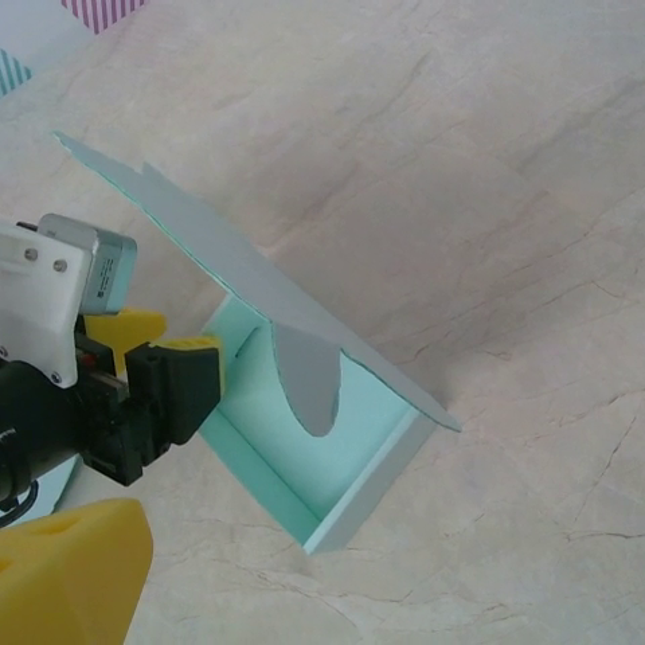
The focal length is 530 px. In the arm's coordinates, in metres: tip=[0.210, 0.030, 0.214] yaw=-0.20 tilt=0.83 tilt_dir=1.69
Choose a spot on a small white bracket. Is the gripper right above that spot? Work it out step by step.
Small white bracket: at (39, 285)
Spot straight below the gripper: (538, 505)
Gap right in the picture ≈ -0.202 m
Gap up in the picture ≈ 0.099 m
Picture right, in the arm's axes = (cos(yaw), sin(yaw)) = (cos(-0.20), sin(-0.20)) = (0.980, -0.199)
Picture up, in the arm's axes = (-sin(yaw), cos(yaw)) = (0.199, 0.980)
Move = gap right * picture right + gap up * picture up = -0.202 * (0.980, -0.199) + 0.099 * (0.199, 0.980) = (-0.178, 0.137) m
New position = tip + move = (0.210, 0.030) + (-0.178, 0.137) = (0.032, 0.167) m
Length of the move = sqrt((-0.178)^2 + 0.137^2) = 0.225 m
Lined up (within 0.02 m)? 0.225 >= 0.02, so no
